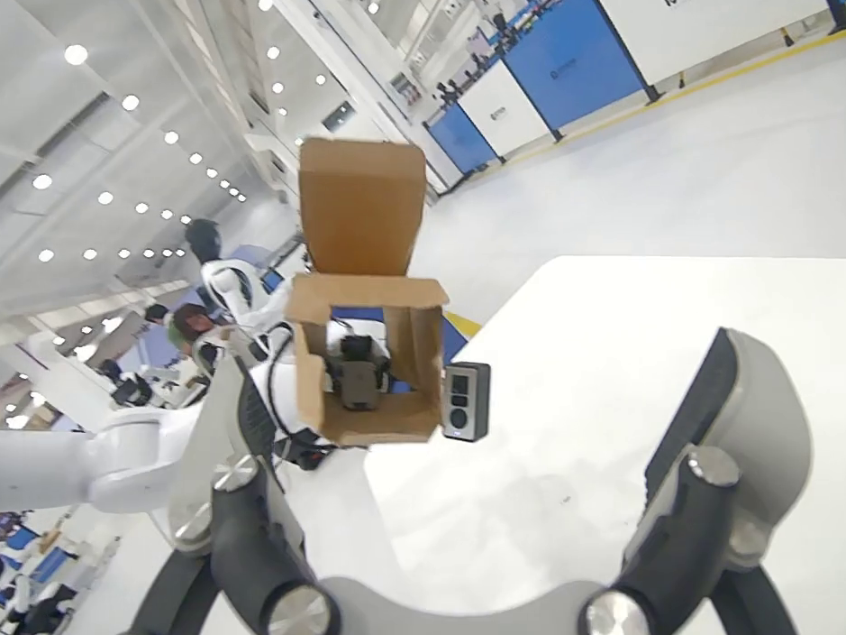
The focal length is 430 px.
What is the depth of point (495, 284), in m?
2.943
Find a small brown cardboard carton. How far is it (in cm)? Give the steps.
Position in the image: (362, 192)
Edges: (359, 445), (375, 143)
Apparent size = √((375 - 359)² + (445 - 143)²) = 302 px
Actual size ≈ 17.5 cm
Distance from the camera = focal length × actual size / apparent size = 430 × 17.5 / 302 = 24.9 cm
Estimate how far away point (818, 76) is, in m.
2.099
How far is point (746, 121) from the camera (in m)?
2.261
